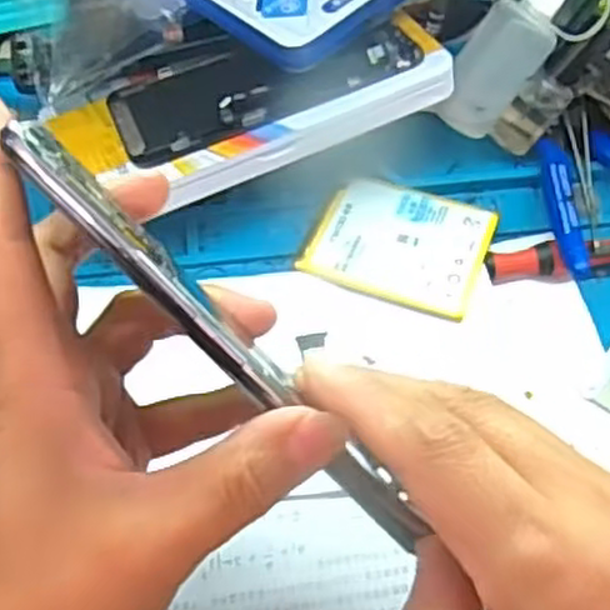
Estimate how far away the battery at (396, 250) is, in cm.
41.3
